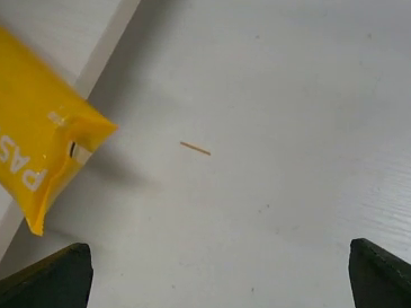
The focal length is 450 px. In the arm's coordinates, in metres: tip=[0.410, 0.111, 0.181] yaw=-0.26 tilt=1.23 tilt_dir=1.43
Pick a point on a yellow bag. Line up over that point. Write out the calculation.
Yellow bag: at (7, 121)
Spot straight below the gripper: (308, 297)
Offset right in the image ≈ -0.163 m
Offset up in the image ≈ 0.106 m
Image right, in the arm's axes = (cos(yaw), sin(yaw)) = (cos(-0.26), sin(-0.26)) = (0.966, -0.257)
Image up, in the arm's axes = (-sin(yaw), cos(yaw)) = (0.257, 0.966)
Move = offset right × image right + offset up × image up = -0.163 × (0.966, -0.257) + 0.106 × (0.257, 0.966) = (-0.130, 0.144) m
New position = tip + move = (0.410, 0.111) + (-0.130, 0.144) = (0.280, 0.255) m
Length of the move = √((-0.130)² + 0.144²) = 0.194 m
Lined up before the move (within 0.02 m)? 0.194 ≥ 0.02, so no
